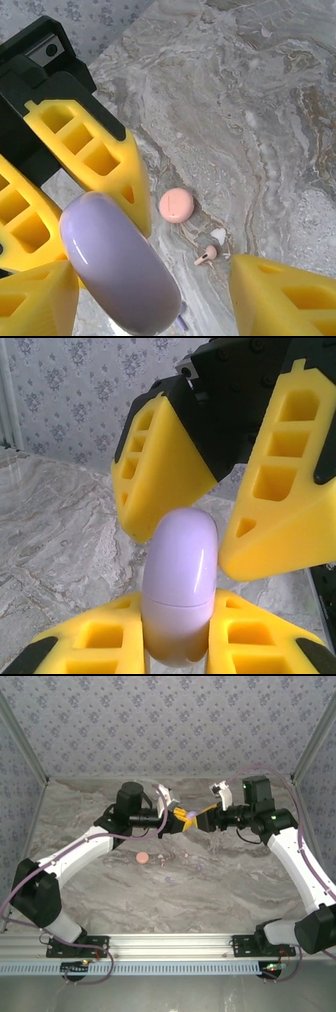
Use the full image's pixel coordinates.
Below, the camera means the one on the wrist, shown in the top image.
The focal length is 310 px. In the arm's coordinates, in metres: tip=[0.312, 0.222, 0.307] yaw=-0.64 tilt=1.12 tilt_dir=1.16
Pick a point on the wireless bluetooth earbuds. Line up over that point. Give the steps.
Wireless bluetooth earbuds: pixel (205, 257)
Where the gripper would land: (153, 271)
Error right in the image ~ -0.061 m (measured parallel to the ground, though from here the point appears right of the landing spot)
Error up in the image ~ 0.092 m
Image right, in the arm's axes = (cos(yaw), sin(yaw)) = (cos(-0.64), sin(-0.64)) = (0.802, -0.597)
Image up, in the arm's axes = (-sin(yaw), cos(yaw)) = (0.597, 0.802)
Move = error right * image right + error up * image up = -0.061 * (0.802, -0.597) + 0.092 * (0.597, 0.802) = (0.006, 0.110) m
Goal = tip + move = (0.312, 0.222) + (0.006, 0.110) = (0.318, 0.332) m
Distance to move = sqrt(0.006**2 + 0.110**2) = 0.110 m
Lined up before moving (within 0.02 m)? 0.110 >= 0.02, so no
